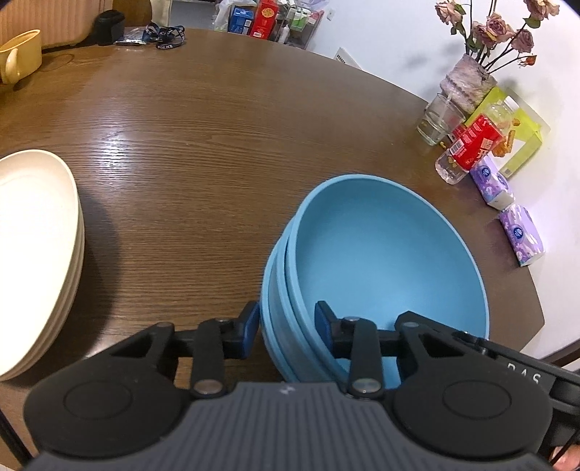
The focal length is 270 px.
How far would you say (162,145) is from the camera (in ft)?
0.883

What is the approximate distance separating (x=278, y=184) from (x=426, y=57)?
38.73 inches

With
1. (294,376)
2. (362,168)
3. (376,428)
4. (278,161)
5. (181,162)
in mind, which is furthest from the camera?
(362,168)

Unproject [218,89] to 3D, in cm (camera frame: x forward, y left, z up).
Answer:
(35.9, 10.9, 23.4)

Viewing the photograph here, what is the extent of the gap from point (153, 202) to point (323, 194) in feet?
0.544

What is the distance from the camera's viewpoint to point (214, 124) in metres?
0.315

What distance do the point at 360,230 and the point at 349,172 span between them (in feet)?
0.613

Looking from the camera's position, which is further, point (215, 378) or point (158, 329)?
point (158, 329)

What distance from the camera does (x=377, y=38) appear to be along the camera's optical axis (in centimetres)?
102.4

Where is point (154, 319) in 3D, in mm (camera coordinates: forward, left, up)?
(184, 104, -60)

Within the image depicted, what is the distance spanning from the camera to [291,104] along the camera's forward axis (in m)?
0.403

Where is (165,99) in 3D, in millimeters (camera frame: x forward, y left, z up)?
(310, 172, 197)

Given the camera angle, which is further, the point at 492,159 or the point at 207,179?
the point at 492,159

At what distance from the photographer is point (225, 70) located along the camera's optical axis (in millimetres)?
399

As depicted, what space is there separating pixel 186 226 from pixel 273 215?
89 mm

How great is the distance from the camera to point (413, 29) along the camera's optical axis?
0.802 m

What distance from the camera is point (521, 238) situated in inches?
17.83

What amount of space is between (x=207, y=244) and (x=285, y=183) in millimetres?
119

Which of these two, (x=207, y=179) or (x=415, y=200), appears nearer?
(x=415, y=200)

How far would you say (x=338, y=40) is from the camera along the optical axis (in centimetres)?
133.9

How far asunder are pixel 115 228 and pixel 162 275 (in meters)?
0.065

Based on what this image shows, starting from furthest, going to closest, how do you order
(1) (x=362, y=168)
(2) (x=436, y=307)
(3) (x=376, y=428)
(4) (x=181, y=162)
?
(1) (x=362, y=168)
(4) (x=181, y=162)
(2) (x=436, y=307)
(3) (x=376, y=428)

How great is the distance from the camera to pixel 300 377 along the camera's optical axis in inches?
4.63
